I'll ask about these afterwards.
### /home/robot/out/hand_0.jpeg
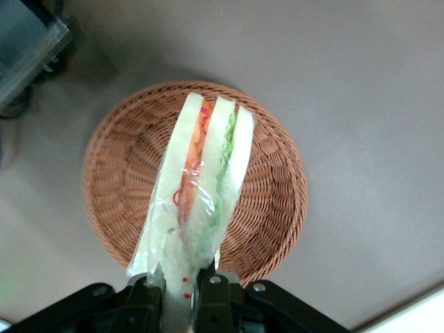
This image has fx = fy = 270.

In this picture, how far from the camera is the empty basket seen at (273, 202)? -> ~38.0 centimetres
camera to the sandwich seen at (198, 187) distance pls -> ~13.0 centimetres
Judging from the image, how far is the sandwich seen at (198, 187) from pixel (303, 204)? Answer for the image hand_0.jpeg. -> ~23.2 centimetres
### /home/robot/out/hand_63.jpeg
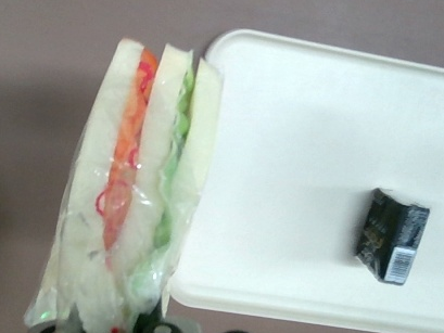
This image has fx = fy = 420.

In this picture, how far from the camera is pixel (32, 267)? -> ~39.6 centimetres
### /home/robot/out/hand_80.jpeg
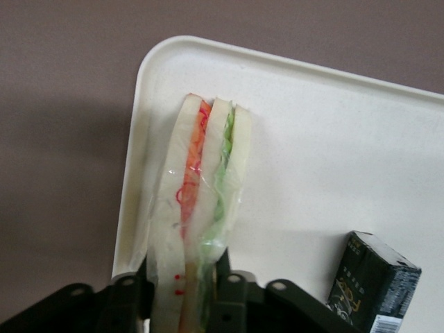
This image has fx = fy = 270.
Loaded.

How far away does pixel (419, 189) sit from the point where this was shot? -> ~22.4 centimetres
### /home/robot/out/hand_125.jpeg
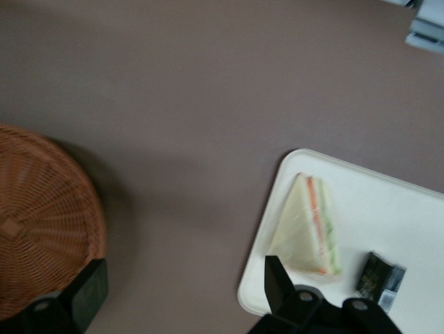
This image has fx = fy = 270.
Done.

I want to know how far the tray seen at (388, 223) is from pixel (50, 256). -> ~52.1 centimetres
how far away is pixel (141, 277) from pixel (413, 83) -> ~51.8 centimetres
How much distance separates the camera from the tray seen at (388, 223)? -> ~42.4 centimetres
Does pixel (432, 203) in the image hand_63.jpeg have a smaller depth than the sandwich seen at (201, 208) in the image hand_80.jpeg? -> No
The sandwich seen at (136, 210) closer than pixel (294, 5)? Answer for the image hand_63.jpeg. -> Yes
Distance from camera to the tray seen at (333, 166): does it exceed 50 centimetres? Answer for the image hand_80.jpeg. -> No
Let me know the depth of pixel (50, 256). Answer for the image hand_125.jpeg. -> ~39.8 centimetres
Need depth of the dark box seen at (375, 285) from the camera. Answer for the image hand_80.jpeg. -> ~18.1 centimetres
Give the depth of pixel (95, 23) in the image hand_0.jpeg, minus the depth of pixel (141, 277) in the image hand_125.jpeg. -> -6.6 centimetres
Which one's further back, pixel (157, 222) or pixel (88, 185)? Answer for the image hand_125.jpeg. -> Pixel (157, 222)
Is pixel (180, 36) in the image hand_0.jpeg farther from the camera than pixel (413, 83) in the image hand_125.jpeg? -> No
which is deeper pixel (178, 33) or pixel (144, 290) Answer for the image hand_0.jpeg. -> Pixel (178, 33)
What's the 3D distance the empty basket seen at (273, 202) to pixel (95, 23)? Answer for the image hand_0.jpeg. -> ~34.1 centimetres
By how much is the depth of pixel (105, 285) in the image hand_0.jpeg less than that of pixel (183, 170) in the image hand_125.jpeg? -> 29.8 centimetres
